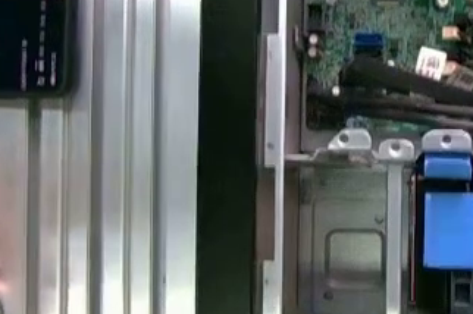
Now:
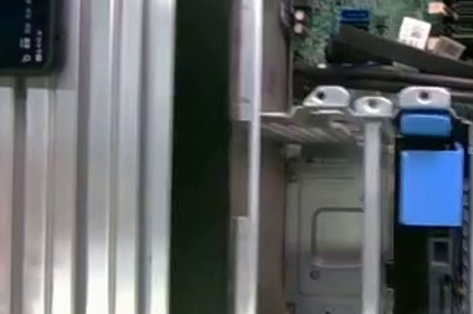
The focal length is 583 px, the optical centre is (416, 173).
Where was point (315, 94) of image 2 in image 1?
[338, 137]
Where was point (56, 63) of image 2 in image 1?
[70, 86]
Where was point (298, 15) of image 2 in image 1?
[312, 39]
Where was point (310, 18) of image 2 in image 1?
[324, 41]
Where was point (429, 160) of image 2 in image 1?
[451, 202]
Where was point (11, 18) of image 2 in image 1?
[24, 41]
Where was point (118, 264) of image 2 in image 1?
[132, 284]
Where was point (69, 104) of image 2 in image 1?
[83, 126]
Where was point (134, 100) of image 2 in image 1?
[147, 121]
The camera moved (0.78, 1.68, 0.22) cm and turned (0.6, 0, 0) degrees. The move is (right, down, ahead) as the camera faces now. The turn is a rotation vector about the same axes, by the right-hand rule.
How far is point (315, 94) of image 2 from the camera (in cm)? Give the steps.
Same point in image 1: (338, 137)
Lens distortion: small
With the camera's turn undone = (338, 137) rotated by (-0.6, 0, 0) degrees = (338, 143)
Disparity in y = 143 - 94 = 49 px
Pixels from centre = 143 - 173 = -30 px
Depth = (focal length * move down - pixels from centre * move ahead) / disparity = (583 * 1.68 - (-30) * 0.22) / 49 = (979.44 - (-6.6)) / 49 = 986.04 / 49 = 20.1 cm
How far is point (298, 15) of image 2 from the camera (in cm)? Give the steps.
Same point in image 1: (312, 39)
Lens distortion: small
With the camera's turn undone = (312, 39) rotated by (-0.6, 0, 0) degrees = (312, 45)
Disparity in y = 45 - 15 = 30 px
Pixels from centre = 45 - 173 = -128 px
Depth = (focal length * move down - pixels from centre * move ahead) / disparity = (583 * 1.68 - (-128) * 0.22) / 30 = (979.44 - (-28.16)) / 30 = 1007.6 / 30 = 33.6 cm
